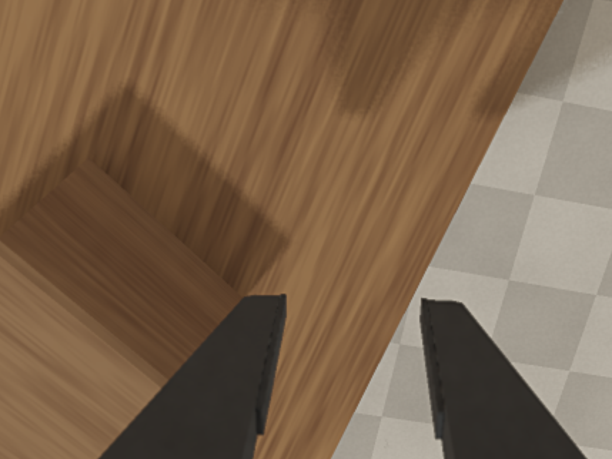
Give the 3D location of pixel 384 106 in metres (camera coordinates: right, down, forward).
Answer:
(0.017, -0.027, 0.156)

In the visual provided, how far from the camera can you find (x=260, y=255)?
0.171m

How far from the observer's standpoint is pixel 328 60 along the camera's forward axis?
6.03 inches

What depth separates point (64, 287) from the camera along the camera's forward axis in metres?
0.126

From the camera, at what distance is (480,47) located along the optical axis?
0.493 ft

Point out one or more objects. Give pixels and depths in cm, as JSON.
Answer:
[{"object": "cube", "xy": [56, 337], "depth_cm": 12.6}]

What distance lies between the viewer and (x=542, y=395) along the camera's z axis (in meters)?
0.186

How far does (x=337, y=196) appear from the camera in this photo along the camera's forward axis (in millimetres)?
165

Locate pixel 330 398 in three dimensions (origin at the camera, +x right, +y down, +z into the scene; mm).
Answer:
(6, 43, 186)

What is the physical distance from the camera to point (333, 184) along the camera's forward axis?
16.4 cm

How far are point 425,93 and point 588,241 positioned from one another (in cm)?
5.4

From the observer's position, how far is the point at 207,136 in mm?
161

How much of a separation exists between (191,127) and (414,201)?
0.052 m

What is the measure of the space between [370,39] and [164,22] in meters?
0.042

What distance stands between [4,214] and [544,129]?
0.402ft
